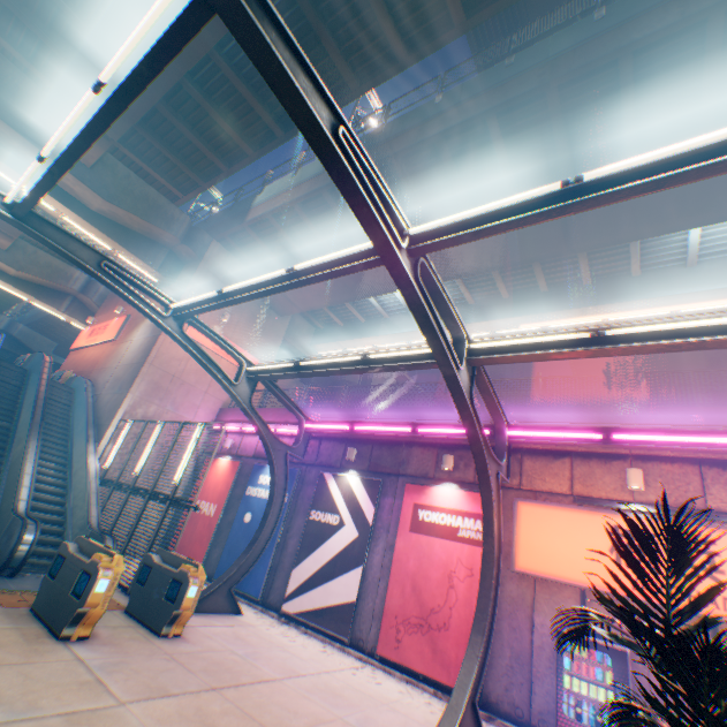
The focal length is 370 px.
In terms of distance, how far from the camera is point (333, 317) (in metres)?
24.0

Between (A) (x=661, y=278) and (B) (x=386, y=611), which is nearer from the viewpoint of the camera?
(B) (x=386, y=611)

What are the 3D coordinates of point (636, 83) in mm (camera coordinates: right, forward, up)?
(7682, 10352, 7878)

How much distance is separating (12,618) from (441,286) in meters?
9.77

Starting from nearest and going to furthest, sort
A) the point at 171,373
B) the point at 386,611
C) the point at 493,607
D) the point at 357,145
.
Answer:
1. the point at 357,145
2. the point at 493,607
3. the point at 386,611
4. the point at 171,373

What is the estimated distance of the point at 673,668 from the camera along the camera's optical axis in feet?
9.49

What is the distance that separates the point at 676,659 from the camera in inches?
113

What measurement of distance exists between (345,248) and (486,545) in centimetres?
1486

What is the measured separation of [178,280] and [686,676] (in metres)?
22.0

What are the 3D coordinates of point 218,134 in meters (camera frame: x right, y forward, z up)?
(-5.84, 14.78, 9.22)

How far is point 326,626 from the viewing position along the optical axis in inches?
413

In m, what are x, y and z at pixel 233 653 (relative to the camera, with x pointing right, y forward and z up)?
(-2.71, 7.69, -6.04)

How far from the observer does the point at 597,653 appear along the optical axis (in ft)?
22.2

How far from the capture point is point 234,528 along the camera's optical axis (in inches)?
562

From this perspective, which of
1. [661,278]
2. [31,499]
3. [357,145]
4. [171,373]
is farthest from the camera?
[171,373]

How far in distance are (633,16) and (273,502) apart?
1736 cm

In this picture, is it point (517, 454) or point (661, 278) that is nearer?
point (517, 454)

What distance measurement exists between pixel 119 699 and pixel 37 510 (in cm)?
974

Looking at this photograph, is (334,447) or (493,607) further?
(334,447)

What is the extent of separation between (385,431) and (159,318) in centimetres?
715

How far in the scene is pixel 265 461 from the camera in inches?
605

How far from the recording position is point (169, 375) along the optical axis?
17221 mm

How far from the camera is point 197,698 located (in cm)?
557
